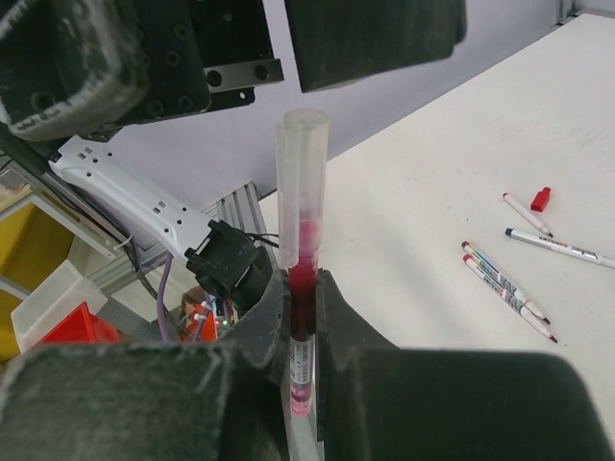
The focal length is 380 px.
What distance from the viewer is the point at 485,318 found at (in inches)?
16.03

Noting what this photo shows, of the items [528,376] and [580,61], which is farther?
[580,61]

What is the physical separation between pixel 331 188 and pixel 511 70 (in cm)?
39.1

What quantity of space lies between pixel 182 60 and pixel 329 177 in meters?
0.578

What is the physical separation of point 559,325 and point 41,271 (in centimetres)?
263.3

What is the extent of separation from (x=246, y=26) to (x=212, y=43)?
1.7cm

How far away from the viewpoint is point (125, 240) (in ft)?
2.606

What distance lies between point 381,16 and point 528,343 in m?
0.382

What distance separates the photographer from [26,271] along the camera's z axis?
2.131m

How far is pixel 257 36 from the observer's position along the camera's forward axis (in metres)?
0.158

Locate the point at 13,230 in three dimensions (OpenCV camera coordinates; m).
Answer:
(-1.768, -0.013, 2.218)

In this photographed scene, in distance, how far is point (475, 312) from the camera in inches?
16.42

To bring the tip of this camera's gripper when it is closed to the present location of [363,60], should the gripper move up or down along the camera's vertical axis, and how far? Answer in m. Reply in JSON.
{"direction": "up", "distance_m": 0.067}

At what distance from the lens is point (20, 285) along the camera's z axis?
2.047 metres

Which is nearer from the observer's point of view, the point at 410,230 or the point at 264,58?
the point at 264,58

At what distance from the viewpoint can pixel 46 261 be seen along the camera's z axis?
2.301 meters

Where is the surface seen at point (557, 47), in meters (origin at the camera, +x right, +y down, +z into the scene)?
(0.441, -0.329, 0.656)

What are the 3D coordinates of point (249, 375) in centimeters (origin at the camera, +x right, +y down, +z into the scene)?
(-0.7, 1.6, 4.1)

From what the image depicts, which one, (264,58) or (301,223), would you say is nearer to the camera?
(301,223)

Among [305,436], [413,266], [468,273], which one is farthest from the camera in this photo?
[413,266]

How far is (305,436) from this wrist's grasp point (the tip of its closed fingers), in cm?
33.3

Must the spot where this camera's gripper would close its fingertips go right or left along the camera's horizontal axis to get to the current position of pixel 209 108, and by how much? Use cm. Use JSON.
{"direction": "left", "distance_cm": 3.8}

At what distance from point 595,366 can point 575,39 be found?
1.946 ft

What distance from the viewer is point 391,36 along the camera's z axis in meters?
0.096

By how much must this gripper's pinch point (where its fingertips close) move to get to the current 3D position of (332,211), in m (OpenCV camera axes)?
(0.042, -0.054, 0.483)

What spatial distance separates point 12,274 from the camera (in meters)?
2.039

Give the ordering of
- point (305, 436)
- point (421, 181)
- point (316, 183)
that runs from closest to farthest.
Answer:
point (316, 183)
point (305, 436)
point (421, 181)
